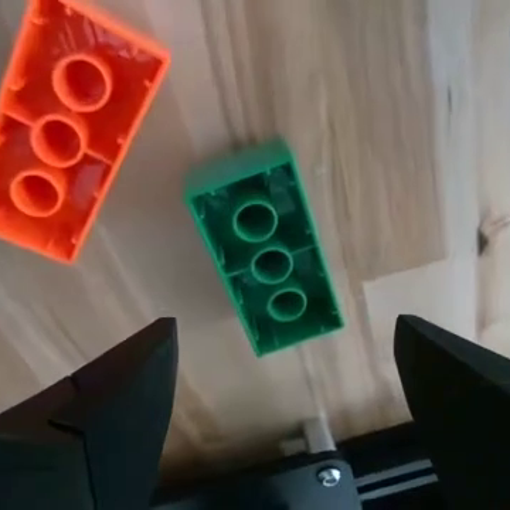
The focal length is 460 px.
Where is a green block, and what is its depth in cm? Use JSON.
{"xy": [247, 203], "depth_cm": 13.0}
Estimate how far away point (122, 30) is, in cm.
10.4
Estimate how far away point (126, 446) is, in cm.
7.6
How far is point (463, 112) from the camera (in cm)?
15.2
